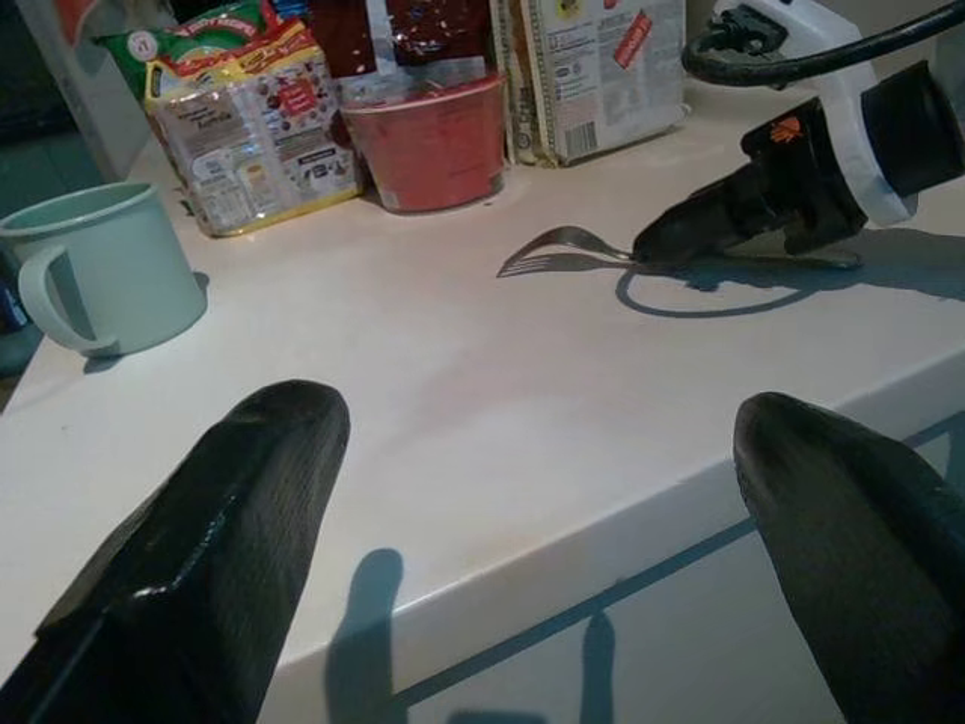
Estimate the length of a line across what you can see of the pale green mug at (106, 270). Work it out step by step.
Physical span ≈ 8.4 cm
Endpoints: (23, 302), (178, 243)
Apparent span = √((178 - 23)² + (302 - 243)²) = 166 px
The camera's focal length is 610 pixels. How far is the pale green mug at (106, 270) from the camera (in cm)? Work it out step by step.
Depth = focal length · physical span / apparent span = 610 · 8.4 / 166 = 30.9 cm
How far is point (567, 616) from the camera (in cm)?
22.7
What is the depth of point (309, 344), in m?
0.317
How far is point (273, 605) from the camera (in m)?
0.076
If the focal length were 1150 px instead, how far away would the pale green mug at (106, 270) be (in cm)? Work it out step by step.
Depth = focal length · physical span / apparent span = 1150 · 8.4 / 166 = 58.2 cm
